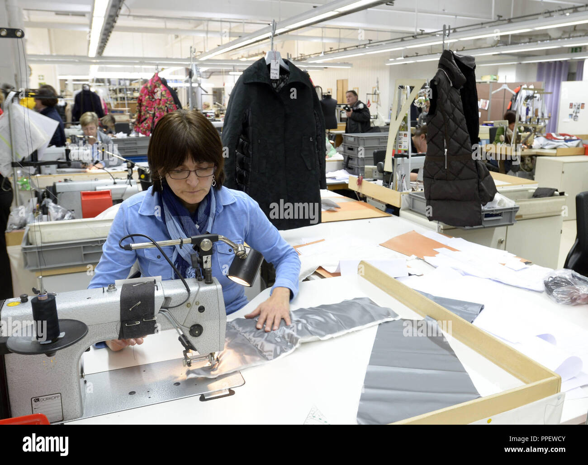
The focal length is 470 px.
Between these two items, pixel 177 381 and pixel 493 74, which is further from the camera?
pixel 493 74

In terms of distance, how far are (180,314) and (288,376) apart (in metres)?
0.32

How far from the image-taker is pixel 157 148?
1.47 meters

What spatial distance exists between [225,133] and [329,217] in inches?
36.2

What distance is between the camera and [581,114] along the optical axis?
9.58 meters

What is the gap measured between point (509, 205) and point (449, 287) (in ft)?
4.26

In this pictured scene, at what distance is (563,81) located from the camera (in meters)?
11.8

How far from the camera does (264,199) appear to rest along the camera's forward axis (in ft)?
9.21

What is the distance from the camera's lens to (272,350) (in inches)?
52.7

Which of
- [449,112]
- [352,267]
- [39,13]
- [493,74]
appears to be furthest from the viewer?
[493,74]

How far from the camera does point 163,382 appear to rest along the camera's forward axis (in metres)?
1.19

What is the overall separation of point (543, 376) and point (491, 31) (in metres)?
5.37

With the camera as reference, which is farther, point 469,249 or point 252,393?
point 469,249

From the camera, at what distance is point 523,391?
104 centimetres

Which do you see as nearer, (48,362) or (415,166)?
(48,362)

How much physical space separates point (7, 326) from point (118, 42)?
16250 mm

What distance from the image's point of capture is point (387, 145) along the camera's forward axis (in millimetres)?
3270

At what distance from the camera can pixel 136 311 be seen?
1.12 meters

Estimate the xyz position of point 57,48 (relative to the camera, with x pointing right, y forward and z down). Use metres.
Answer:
(-7.25, 14.48, -5.65)

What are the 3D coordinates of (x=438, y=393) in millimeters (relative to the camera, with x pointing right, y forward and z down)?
(346, 1126, 383)

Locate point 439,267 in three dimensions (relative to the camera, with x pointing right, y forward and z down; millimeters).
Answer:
(652, 2109, 158)

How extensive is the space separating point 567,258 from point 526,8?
391 inches
